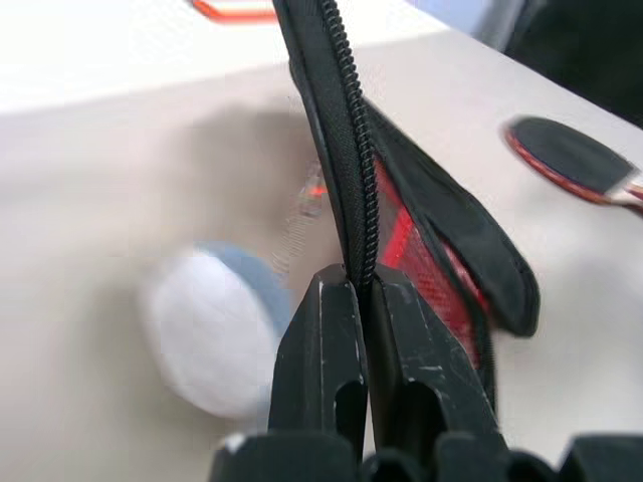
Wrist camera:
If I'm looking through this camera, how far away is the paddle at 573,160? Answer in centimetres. 45.0 cm
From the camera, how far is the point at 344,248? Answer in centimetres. 8.5 cm
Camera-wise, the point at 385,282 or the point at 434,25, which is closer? the point at 385,282
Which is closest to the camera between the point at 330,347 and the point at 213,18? the point at 330,347
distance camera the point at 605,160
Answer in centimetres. 47.1 cm
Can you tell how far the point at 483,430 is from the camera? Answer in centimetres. 6.0 cm
